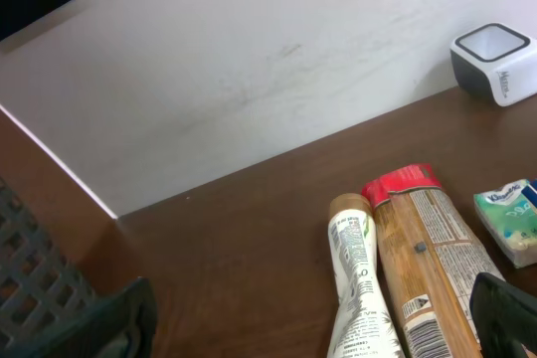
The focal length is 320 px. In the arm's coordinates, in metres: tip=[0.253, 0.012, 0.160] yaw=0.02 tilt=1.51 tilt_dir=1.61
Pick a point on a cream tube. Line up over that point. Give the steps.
Cream tube: at (364, 333)
Spot straight below the gripper: below the picture
Offset right in the picture ≈ -0.016 m
Offset up in the picture ≈ 0.072 m
Picture right, in the arm's axes = (cos(yaw), sin(yaw)) = (cos(0.02), sin(0.02)) = (1.000, 0.020)
Picture up, in the arm's axes = (-sin(yaw), cos(yaw)) = (-0.020, 1.000)
Move = offset right × picture right + offset up × picture up = -0.016 × (1.000, 0.020) + 0.072 × (-0.020, 1.000) = (-0.017, 0.072) m
Goal = tip + move = (0.253, 0.012) + (-0.017, 0.072) = (0.236, 0.084) m
Length of the move = √((-0.017)² + 0.072²) = 0.074 m
Lined up to begin with (within 0.02 m)? 0.074 ≥ 0.02, so no
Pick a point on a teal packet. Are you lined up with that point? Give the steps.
Teal packet: at (507, 215)
Spot straight below the gripper: below the picture
Offset right in the picture ≈ 0.118 m
Offset up in the picture ≈ 0.154 m
Picture right, in the arm's axes = (cos(yaw), sin(yaw)) = (cos(0.02), sin(0.02)) = (1.000, 0.020)
Picture up, in the arm's axes = (-sin(yaw), cos(yaw)) = (-0.020, 1.000)
Move = offset right × picture right + offset up × picture up = 0.118 × (1.000, 0.020) + 0.154 × (-0.020, 1.000) = (0.115, 0.156) m
Goal = tip + move = (0.253, 0.012) + (0.115, 0.156) = (0.368, 0.168) m
Length of the move = √(0.115² + 0.156²) = 0.194 m
Lined up (within 0.02 m)? 0.194 ≥ 0.02, so no
